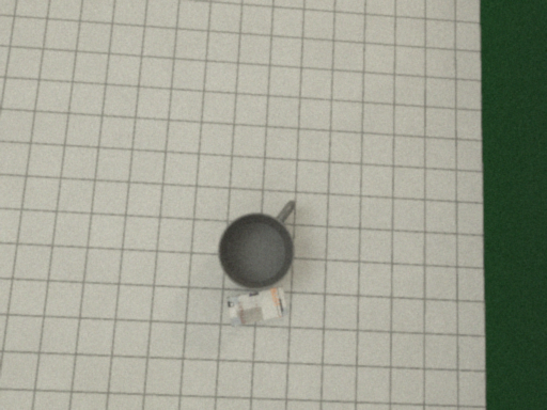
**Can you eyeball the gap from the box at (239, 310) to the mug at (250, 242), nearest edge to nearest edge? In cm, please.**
approximately 0.8cm

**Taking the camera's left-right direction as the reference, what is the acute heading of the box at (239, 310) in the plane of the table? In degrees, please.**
approximately 11 deg

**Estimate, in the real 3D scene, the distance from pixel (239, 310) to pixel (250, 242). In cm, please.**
approximately 7.6cm

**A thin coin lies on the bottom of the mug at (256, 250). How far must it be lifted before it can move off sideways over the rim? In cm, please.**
approximately 6.0cm

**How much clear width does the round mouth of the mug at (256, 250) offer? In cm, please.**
approximately 7.4cm

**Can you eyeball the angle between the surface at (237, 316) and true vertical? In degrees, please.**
approximately 90 deg

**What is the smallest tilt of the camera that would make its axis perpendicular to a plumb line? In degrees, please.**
approximately 82 deg

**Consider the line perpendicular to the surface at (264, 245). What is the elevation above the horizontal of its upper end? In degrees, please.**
approximately 90 deg

